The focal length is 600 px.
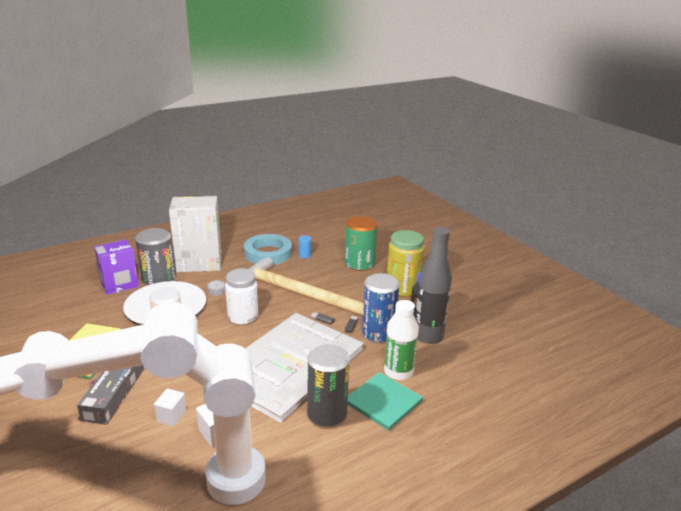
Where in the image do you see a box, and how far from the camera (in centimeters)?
(196, 233), 133.7 centimeters

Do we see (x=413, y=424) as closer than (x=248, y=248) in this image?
Yes

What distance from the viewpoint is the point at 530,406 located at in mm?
1021

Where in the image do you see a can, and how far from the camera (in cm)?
(328,385), 91.8 cm

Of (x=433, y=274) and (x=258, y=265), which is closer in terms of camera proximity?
(x=433, y=274)

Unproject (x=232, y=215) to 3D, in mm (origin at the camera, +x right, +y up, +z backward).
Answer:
(-296, 109, -1651)

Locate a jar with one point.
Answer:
(405,259)

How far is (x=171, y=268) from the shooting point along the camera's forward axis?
52.12 inches

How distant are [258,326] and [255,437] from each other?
0.30 m

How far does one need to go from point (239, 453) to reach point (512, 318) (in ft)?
2.22

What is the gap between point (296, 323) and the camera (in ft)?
3.90

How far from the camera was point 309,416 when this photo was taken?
97.0 cm

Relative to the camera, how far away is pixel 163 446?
920 millimetres

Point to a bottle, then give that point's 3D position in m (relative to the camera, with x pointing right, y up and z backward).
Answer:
(401, 342), at (0.105, -0.150, -1.033)

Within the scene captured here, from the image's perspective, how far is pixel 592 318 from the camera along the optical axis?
1.26 meters

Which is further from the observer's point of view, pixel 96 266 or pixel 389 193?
pixel 389 193

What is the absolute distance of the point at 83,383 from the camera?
1039mm

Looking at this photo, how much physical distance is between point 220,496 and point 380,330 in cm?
44.4

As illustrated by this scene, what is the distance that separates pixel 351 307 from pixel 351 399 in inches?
10.49

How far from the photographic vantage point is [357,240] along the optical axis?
4.484 ft

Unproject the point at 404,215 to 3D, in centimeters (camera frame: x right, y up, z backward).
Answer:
(18.1, 11.4, -168.9)
